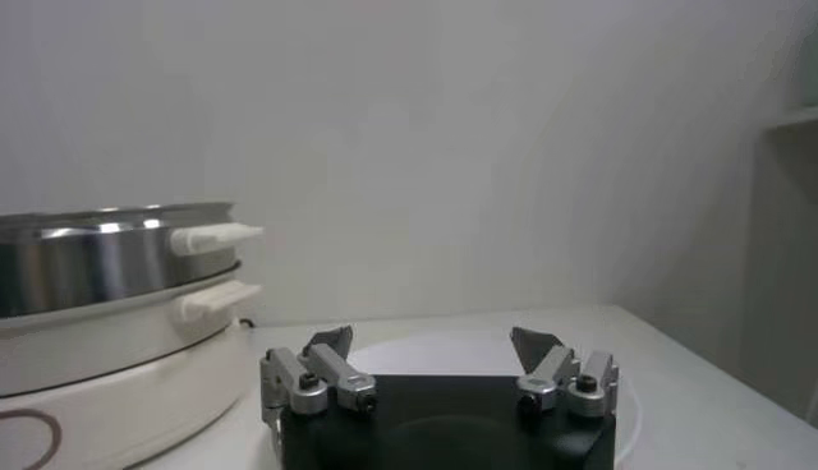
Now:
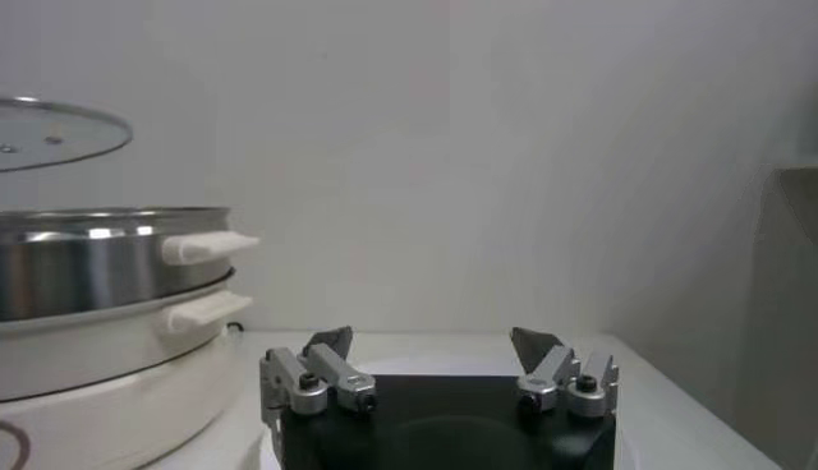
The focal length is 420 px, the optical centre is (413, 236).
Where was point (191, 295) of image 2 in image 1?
[201, 284]
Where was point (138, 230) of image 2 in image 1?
[146, 223]
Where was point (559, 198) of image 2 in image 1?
[553, 173]
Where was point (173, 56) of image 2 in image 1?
[163, 61]
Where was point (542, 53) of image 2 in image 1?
[527, 30]
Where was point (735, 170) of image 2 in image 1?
[725, 133]
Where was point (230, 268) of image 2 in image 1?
[237, 261]
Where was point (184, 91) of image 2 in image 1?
[177, 94]
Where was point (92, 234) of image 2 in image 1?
[103, 228]
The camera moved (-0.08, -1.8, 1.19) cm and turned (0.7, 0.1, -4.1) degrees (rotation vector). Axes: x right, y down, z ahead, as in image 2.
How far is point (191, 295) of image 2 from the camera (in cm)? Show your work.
Match in image 1: (201, 284)
Lens distortion: small
Corrected for the turn = (201, 284) rotated by (-0.7, -0.1, 4.1) degrees = (197, 274)
Disparity in y = 274 - 295 = -21 px
Pixels from centre = 274 - 236 = 38 px
Depth = (focal length × move down - pixels from centre × move ahead) / disparity = (420 × (-1.8) - 38 × 1.19) / (-21) = (-756 - 45.22) / (-21) = -801.22 / (-21) = 38.2 cm
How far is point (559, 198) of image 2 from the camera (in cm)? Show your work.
Match in image 1: (553, 173)
Lens distortion: small
Corrected for the turn = (553, 173) rotated by (-0.7, -0.1, 4.1) degrees = (556, 188)
Disparity in y = 188 - 198 = -10 px
Pixels from centre = 188 - 236 = -48 px
Depth = (focal length × move down - pixels from centre × move ahead) / disparity = (420 × (-1.8) - (-48) × 1.19) / (-10) = (-756 - (-57.12)) / (-10) = -698.88 / (-10) = 69.9 cm
